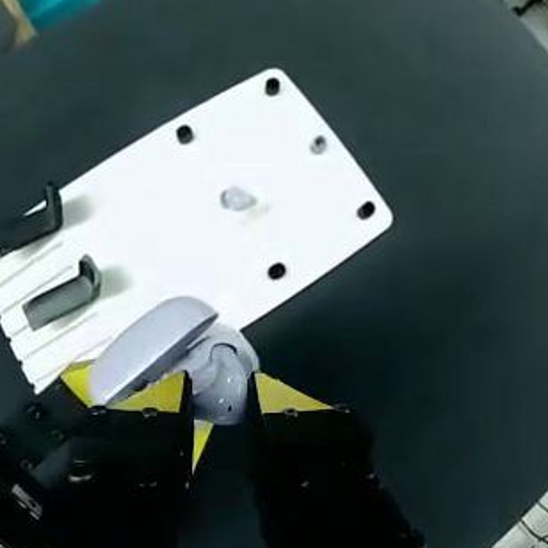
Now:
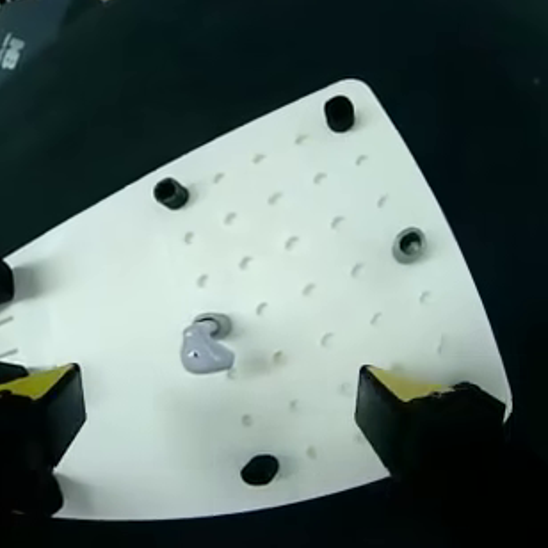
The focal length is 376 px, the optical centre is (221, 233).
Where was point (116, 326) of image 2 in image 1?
[162, 218]
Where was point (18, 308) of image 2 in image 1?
[66, 234]
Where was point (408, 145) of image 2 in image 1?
[309, 99]
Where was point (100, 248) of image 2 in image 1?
[137, 174]
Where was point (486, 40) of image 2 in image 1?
[347, 40]
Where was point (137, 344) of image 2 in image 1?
[181, 224]
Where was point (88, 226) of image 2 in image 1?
[122, 163]
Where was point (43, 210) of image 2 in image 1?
[70, 163]
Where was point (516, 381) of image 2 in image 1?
[393, 205]
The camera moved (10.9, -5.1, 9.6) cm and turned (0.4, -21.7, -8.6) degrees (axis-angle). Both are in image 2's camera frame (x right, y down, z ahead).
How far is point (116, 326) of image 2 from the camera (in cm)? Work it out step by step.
Same point in image 1: (162, 218)
Lens distortion: small
With the camera's turn undone = (162, 218) rotated by (-0.4, 21.7, 8.6) degrees = (309, 223)
Parallax in x = 309 - 116 = 193 px
Pixels from centre = 309 - 221 = 88 px
Depth = (focal length * move right - pixels from centre * move ahead) / parallax = (376 * 10.9 - 88 * 9.6) / 193 = (4098.4 - 844.8) / 193 = 3253.6 / 193 = 16.9 cm
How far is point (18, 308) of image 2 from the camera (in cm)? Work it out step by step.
Same point in image 1: (66, 234)
Lens distortion: too large to triangulate
Depth ≈ 19.1 cm
